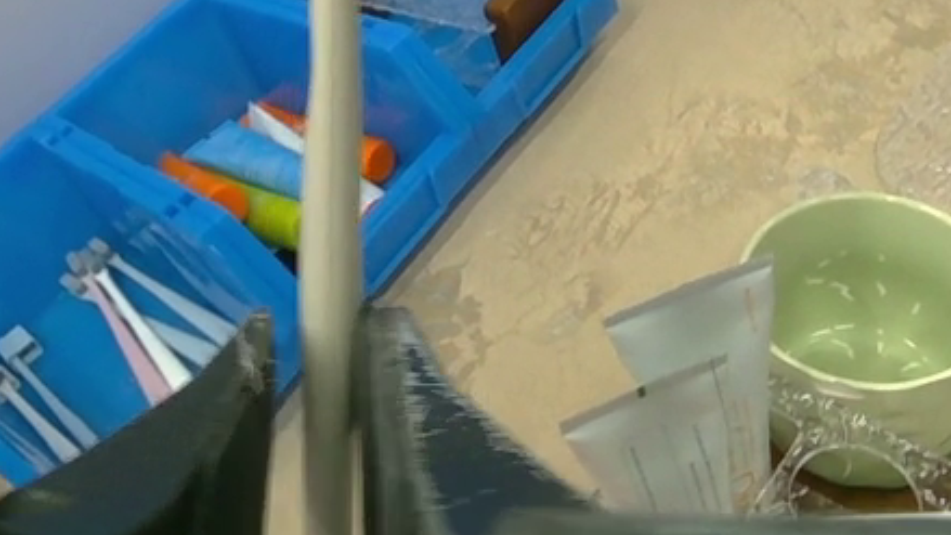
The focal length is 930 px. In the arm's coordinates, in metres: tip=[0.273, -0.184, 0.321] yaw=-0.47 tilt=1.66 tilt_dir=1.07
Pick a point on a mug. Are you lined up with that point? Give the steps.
Mug: pixel (895, 341)
Where the gripper would land if it went straight down: below the picture
Offset right in the picture ≈ 0.147 m
Offset up in the picture ≈ 0.155 m
Picture right, in the arm's axes = (cos(yaw), sin(yaw)) = (cos(-0.47), sin(-0.47)) = (0.892, -0.453)
Picture up, in the arm's axes = (-sin(yaw), cos(yaw)) = (0.453, 0.892)
Move = offset right · picture right + offset up · picture up = 0.147 · (0.892, -0.453) + 0.155 · (0.453, 0.892) = (0.201, 0.072) m
New position = tip + move = (0.273, -0.184) + (0.201, 0.072) = (0.474, -0.112) m
Length of the move = √(0.201² + 0.072²) = 0.214 m
Lined up (within 0.02 m)? 0.214 ≥ 0.02, so no
